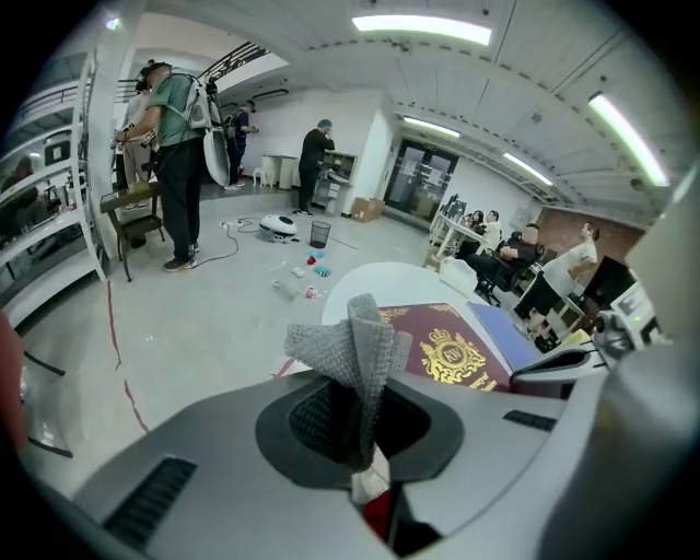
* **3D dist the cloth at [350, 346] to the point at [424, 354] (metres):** 0.1
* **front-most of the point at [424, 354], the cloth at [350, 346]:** cloth at [350, 346]
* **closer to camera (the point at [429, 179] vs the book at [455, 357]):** book at [455, 357]
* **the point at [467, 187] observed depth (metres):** 3.6
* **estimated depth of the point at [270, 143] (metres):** 2.9
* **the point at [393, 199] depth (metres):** 4.6
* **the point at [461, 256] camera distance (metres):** 2.6
